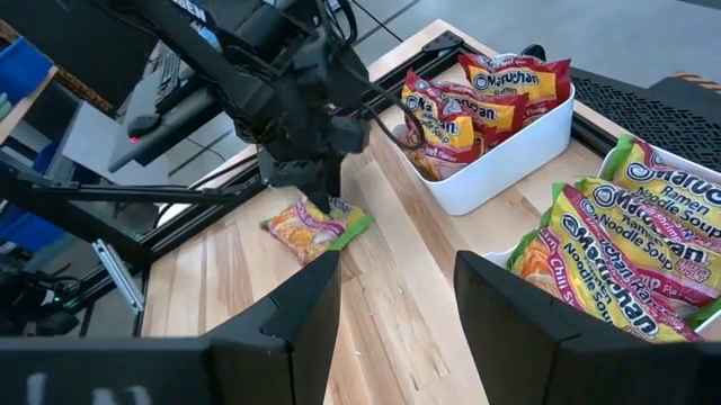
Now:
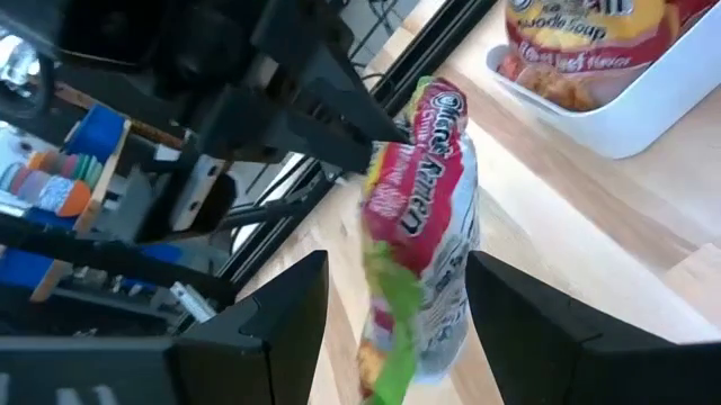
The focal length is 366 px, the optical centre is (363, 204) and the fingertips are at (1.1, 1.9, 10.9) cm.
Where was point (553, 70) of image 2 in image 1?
[423, 151]
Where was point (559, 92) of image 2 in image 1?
[424, 166]
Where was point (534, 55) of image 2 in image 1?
[415, 139]
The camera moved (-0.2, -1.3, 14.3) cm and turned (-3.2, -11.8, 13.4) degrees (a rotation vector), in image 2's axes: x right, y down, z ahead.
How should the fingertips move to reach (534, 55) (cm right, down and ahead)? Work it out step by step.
Same point in image 1: (415, 139)
Lens distortion: small
With the camera's turn undone = (415, 139) rotated by (3.2, 11.8, -13.4) degrees = (475, 94)
Shift in x = 475 - 534 = -59 px
Pixels from centre = 475 - 363 = 112 px
Depth = (focal length × move right - pixels from centre × move ahead) / shift = (366 × (-0.2) - 112 × 14.3) / (-59) = (-73.2 - 1601.6) / (-59) = -1674.8 / (-59) = 28.4 cm
Right of the camera ≈ 13.3 cm
Down from the camera ≈ -11.7 cm
Offset = (right, down, depth) - fingertips = (13.3, -11.7, 28.4) - (1.1, 1.9, 10.9) = (12.2, -13.6, 17.5) cm
Is that point where the fingertips would close? no
